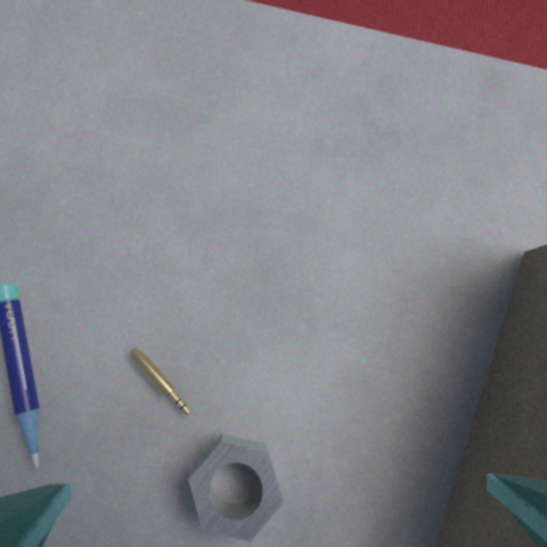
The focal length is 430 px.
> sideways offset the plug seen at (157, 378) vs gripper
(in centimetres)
Looks like 5.0 centimetres left.
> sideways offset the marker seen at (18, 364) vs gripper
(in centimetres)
Looks like 11.7 centimetres left.
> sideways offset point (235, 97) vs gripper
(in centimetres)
Looks like 1.1 centimetres left.
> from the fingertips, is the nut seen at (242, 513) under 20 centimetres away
Yes
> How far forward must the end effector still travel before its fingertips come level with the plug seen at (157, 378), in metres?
Around 0.107 metres to go.
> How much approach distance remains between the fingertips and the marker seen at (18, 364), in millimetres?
I'd say 103 millimetres.
